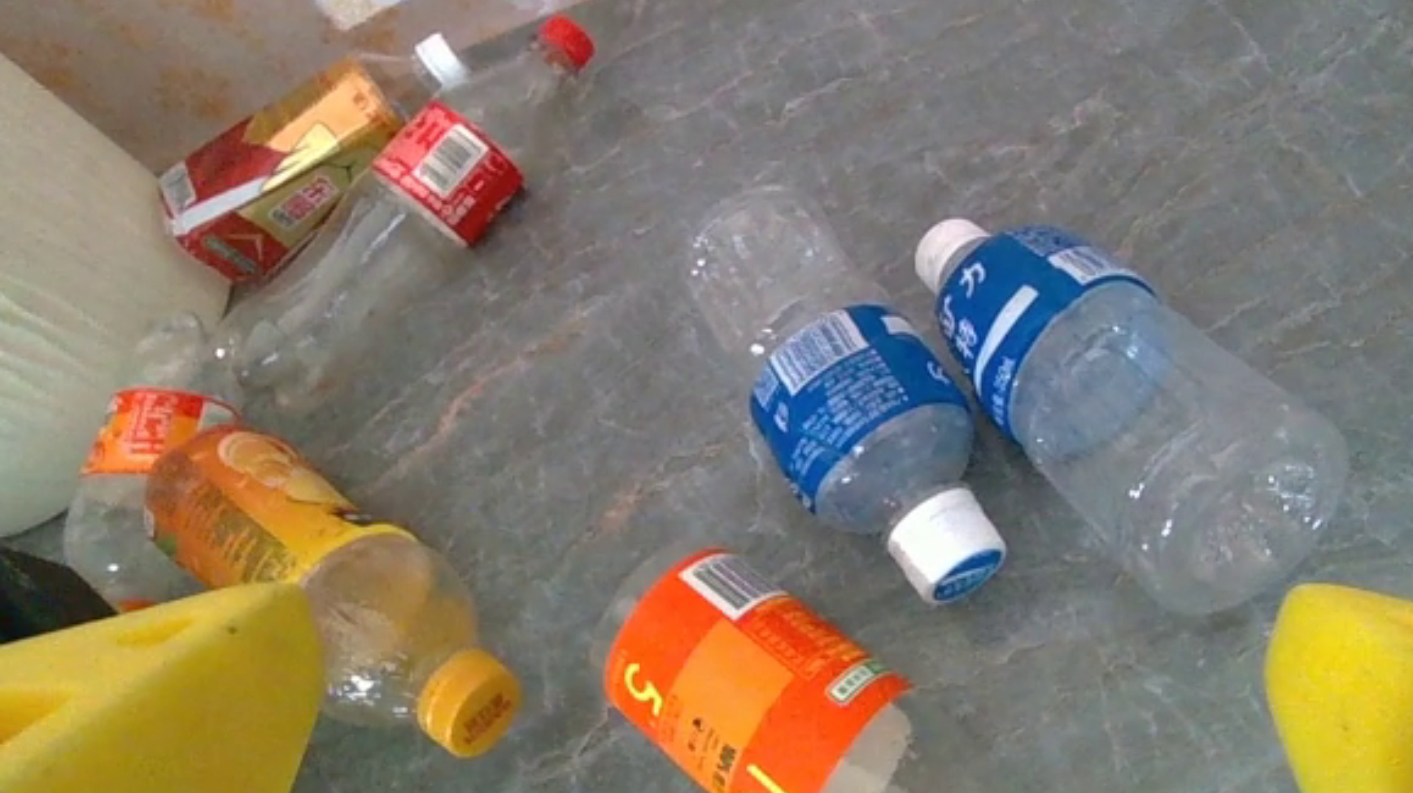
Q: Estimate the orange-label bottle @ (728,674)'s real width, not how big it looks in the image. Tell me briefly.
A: The orange-label bottle @ (728,674) has a width of 73 millimetres.
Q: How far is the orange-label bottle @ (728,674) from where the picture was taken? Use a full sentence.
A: The photo places the orange-label bottle @ (728,674) at a depth of 265 millimetres.
